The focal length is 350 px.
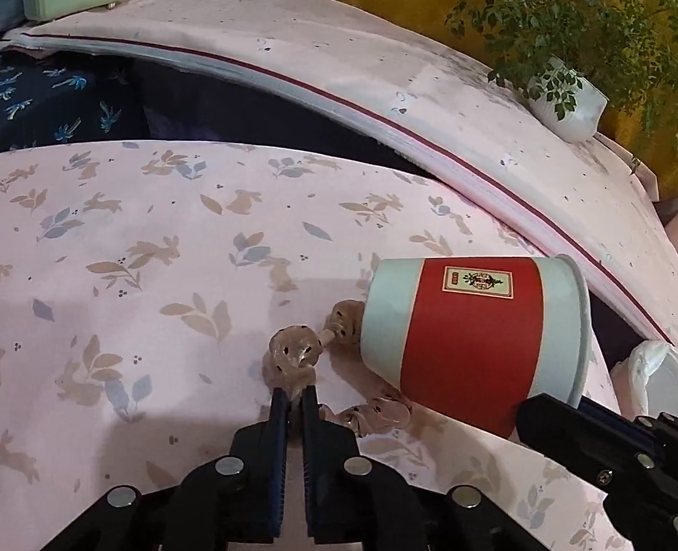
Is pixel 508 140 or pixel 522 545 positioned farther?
pixel 508 140

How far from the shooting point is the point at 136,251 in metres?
0.166

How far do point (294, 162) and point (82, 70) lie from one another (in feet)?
1.355

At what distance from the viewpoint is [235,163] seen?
0.761 feet

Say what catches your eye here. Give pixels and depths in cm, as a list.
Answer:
- crumpled pink wrapper [294,354]: 13.2 cm

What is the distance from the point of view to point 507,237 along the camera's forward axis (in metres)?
0.291

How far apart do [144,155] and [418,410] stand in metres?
0.243

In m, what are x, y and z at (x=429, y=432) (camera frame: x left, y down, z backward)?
(-0.047, 0.076, -0.158)

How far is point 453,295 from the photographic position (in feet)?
0.394

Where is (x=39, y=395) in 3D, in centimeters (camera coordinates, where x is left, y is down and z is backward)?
(13.1, 5.1, -10.6)

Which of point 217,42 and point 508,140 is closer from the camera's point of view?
point 217,42

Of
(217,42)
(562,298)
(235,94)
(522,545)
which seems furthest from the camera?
(235,94)

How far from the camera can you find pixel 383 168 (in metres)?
0.289

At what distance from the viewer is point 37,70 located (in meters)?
0.339

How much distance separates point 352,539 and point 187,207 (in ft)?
0.625

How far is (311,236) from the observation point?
211 mm

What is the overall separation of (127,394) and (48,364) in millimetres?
44

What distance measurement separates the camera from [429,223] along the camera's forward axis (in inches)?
10.13
